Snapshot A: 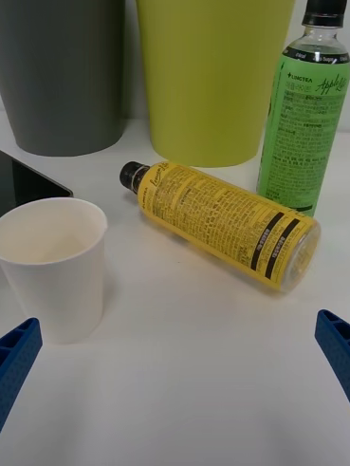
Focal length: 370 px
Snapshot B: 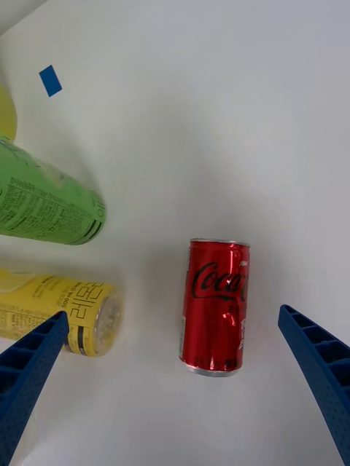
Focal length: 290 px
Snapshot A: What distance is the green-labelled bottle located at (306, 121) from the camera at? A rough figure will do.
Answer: roughly 0.31 meters
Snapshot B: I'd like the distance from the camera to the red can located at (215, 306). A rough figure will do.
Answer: roughly 0.22 meters
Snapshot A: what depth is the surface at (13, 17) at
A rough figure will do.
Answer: roughly 0.39 meters
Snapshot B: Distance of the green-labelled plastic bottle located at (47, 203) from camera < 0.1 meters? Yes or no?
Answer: no
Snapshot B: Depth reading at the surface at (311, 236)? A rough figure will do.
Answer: roughly 0.26 meters
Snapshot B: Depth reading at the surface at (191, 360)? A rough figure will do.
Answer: roughly 0.22 meters
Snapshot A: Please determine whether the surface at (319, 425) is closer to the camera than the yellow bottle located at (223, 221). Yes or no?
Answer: yes
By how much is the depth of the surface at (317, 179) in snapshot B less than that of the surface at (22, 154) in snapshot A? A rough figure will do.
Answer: 0.25 meters
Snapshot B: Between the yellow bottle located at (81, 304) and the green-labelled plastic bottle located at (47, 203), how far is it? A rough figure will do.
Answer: roughly 0.08 meters
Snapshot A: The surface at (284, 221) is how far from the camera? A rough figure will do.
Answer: roughly 0.28 meters
